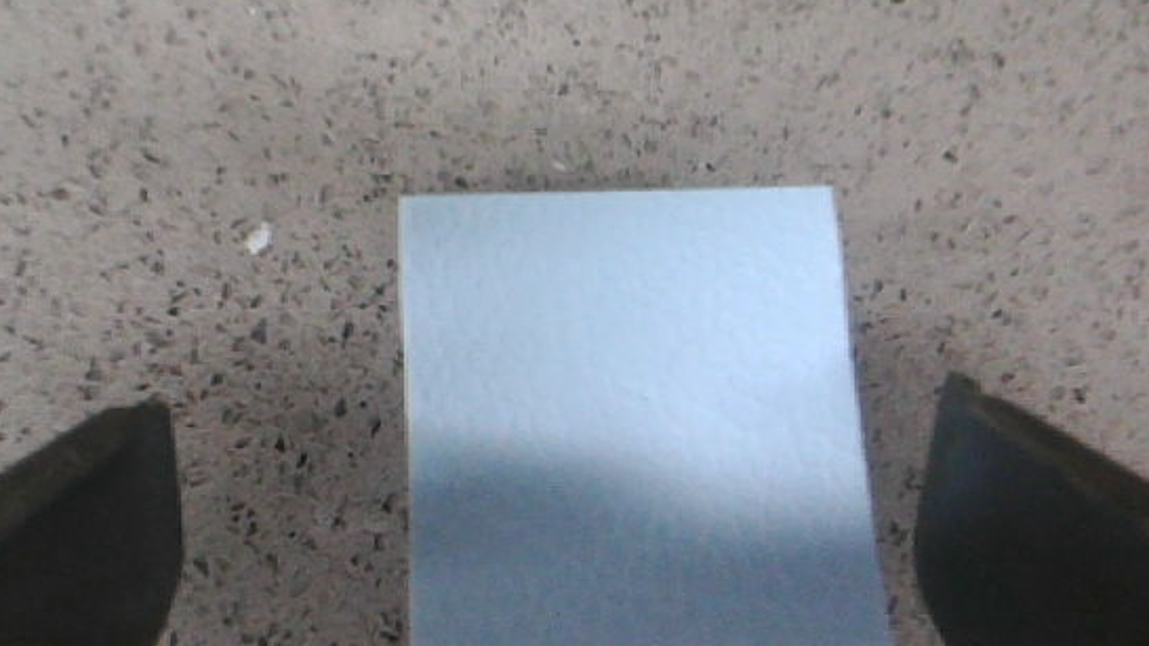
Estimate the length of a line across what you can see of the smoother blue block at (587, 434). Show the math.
True span ~ 5.7 cm
Opposite edges: (410, 440), (858, 427)
Span in the image = sqrt((858 - 410)**2 + (440 - 427)**2) = 448 px
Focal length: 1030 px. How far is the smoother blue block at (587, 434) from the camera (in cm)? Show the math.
Depth = focal length * true span / span in the image = 1030 * 5.7 / 448 = 13.1 cm
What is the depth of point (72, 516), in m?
0.076
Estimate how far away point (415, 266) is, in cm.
13.4
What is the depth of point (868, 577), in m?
0.128
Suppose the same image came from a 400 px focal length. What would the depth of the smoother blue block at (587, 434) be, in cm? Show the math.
Depth = focal length * true span / span in the image = 400 * 5.7 / 448 = 5.1 cm
